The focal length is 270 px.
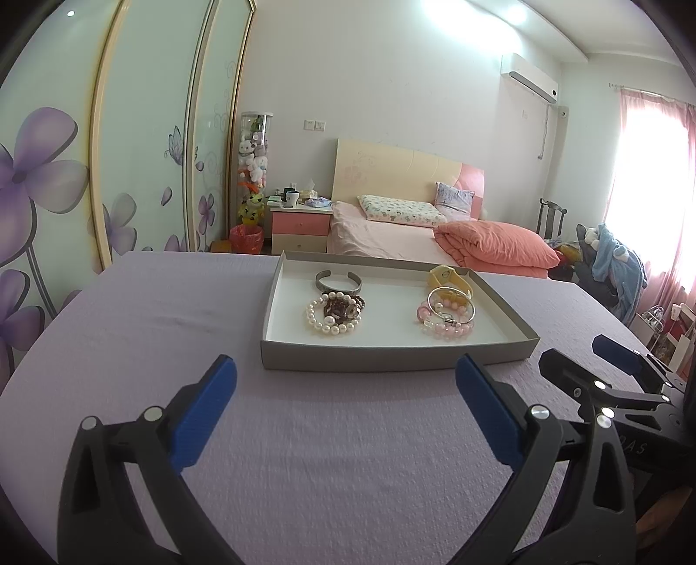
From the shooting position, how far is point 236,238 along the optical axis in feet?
5.841

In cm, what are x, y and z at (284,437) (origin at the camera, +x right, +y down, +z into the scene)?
(-4.7, 11.6, 17.4)

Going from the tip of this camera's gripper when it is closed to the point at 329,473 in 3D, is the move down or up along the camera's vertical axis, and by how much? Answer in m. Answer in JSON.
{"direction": "down", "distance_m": 0.099}

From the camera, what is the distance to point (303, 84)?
5.642 ft

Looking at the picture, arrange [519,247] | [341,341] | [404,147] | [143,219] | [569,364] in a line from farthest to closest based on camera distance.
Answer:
[404,147] > [519,247] > [143,219] > [341,341] > [569,364]

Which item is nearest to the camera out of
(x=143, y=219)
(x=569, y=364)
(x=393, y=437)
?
(x=569, y=364)

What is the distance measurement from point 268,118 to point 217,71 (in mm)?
614

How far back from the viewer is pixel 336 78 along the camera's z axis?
68.25 inches

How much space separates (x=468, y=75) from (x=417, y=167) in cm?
119.5

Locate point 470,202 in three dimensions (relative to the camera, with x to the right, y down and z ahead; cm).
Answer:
(115.4, -75.6, 224.2)

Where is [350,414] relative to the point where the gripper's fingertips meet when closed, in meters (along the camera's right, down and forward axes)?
(0.003, 0.074, 0.072)

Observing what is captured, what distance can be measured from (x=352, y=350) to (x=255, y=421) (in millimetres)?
102

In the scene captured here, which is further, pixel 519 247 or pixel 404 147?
pixel 404 147

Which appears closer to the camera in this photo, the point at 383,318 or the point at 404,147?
the point at 383,318

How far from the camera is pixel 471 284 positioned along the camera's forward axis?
0.431 metres

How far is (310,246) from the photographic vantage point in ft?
6.680

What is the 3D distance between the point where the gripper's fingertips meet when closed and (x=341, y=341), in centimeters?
15.3

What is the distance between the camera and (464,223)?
4.780 feet

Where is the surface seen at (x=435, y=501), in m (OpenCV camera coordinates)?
(0.063, 0.155, 0.134)

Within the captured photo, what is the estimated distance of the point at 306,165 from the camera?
2.052 m

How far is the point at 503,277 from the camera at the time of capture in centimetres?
53.1

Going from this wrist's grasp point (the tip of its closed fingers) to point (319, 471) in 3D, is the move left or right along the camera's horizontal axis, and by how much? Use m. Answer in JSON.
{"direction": "left", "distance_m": 0.019}

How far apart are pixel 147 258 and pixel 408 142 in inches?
89.40

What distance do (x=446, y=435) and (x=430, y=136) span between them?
8.162ft

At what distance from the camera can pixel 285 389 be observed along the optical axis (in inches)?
8.50

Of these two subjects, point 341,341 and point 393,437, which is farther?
point 341,341

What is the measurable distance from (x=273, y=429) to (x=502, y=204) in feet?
10.134
